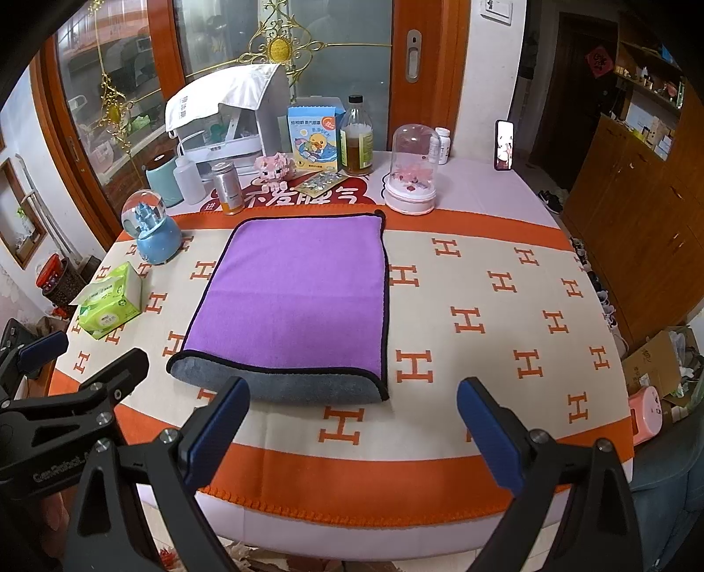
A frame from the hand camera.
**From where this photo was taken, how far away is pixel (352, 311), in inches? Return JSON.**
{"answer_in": 14.9}

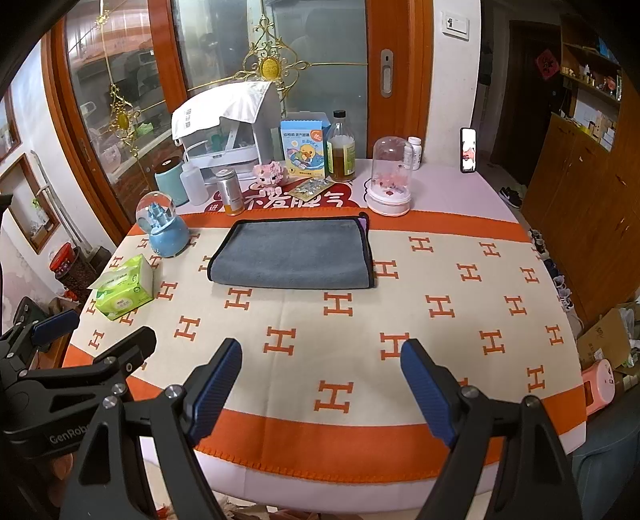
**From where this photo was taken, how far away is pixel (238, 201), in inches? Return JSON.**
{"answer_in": 22.0}

